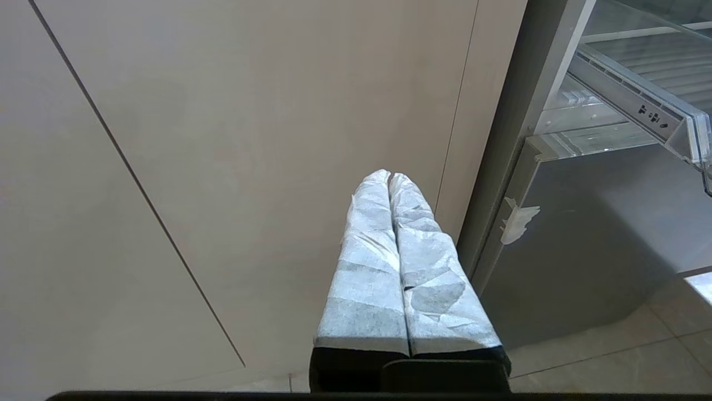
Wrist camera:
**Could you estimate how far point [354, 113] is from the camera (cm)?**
53.9

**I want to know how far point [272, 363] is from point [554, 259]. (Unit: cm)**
81.5

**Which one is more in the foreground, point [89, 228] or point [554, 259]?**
point [89, 228]

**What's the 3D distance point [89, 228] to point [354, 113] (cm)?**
46.3

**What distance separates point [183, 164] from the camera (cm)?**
53.6

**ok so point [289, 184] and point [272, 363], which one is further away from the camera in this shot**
point [272, 363]

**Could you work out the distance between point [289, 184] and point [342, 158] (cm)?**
9.9

